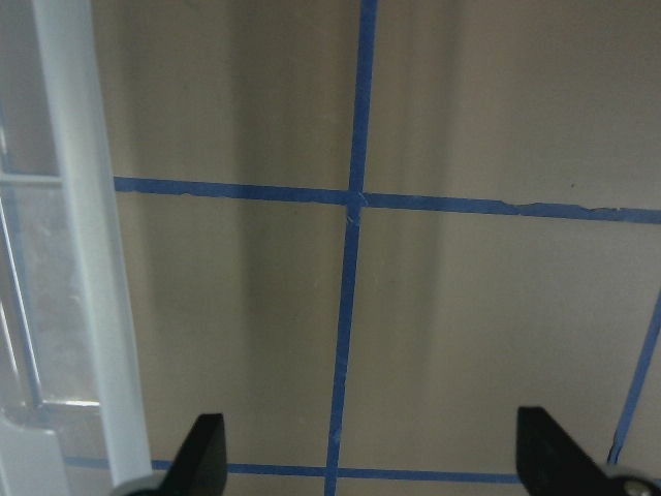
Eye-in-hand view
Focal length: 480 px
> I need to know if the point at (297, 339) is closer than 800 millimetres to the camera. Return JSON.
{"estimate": true}
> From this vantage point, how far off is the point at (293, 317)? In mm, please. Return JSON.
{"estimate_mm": 359}
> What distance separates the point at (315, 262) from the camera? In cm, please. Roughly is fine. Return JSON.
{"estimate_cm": 35}
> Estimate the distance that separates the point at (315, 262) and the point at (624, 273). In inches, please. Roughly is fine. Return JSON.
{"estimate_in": 9}
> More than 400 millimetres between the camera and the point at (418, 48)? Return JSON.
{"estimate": false}
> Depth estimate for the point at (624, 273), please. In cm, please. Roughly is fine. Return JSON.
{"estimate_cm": 35}
